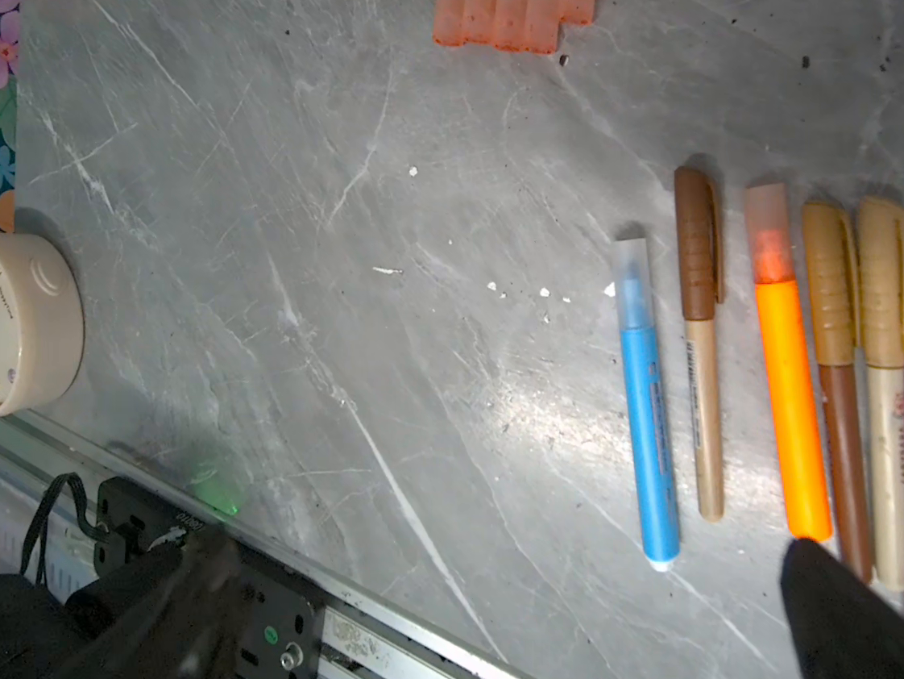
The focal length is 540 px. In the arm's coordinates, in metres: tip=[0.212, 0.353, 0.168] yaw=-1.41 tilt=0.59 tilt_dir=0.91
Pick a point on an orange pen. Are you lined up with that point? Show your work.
Orange pen: at (781, 322)
Spot straight below the gripper: (644, 378)
Gap right in the picture ≈ 0.050 m
Gap up in the picture ≈ 0.024 m
Picture right, in the arm's axes = (cos(yaw), sin(yaw)) = (cos(-1.41), sin(-1.41)) = (0.160, -0.987)
Picture up, in the arm's axes = (-sin(yaw), cos(yaw)) = (0.987, 0.160)
Move = gap right · picture right + gap up · picture up = 0.050 · (0.160, -0.987) + 0.024 · (0.987, 0.160) = (0.032, -0.046) m
New position = tip + move = (0.212, 0.353) + (0.032, -0.046) = (0.244, 0.307) m
Length of the move = √(0.032² + (-0.046)²) = 0.056 m
Lined up (within 0.02 m)? 0.056 ≥ 0.02, so no
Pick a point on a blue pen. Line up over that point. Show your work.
Blue pen: at (631, 264)
Spot straight below the gripper: (644, 378)
Gap right in the picture ≈ -0.007 m
Gap up in the picture ≈ 0.044 m
Picture right, in the arm's axes = (cos(yaw), sin(yaw)) = (cos(-1.41), sin(-1.41)) = (0.160, -0.987)
Picture up, in the arm's axes = (-sin(yaw), cos(yaw)) = (0.987, 0.160)
Move = gap right · picture right + gap up · picture up = -0.007 · (0.160, -0.987) + 0.044 · (0.987, 0.160) = (0.042, 0.014) m
New position = tip + move = (0.212, 0.353) + (0.042, 0.014) = (0.254, 0.367) m
Length of the move = √(0.042² + 0.014²) = 0.044 m
Lined up already (within 0.02 m)? 0.044 ≥ 0.02, so no
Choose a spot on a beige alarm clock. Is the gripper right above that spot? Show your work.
Beige alarm clock: at (8, 328)
Spot straight below the gripper: (644, 378)
Gap right in the picture ≈ -0.426 m
Gap up in the picture ≈ -0.009 m, ignoring height (the point only appears above the landing spot because of the viewpoint)
Picture right, in the arm's axes = (cos(yaw), sin(yaw)) = (cos(-1.41), sin(-1.41)) = (0.160, -0.987)
Picture up, in the arm's axes = (-sin(yaw), cos(yaw)) = (0.987, 0.160)
Move = gap right · picture right + gap up · picture up = -0.426 · (0.160, -0.987) + (-0.009) · (0.987, 0.160) = (-0.077, 0.419) m
New position = tip + move = (0.212, 0.353) + (-0.077, 0.419) = (0.135, 0.772) m
Length of the move = √((-0.077)² + 0.419²) = 0.426 m
Lined up (within 0.02 m)? 0.426 ≥ 0.02, so no
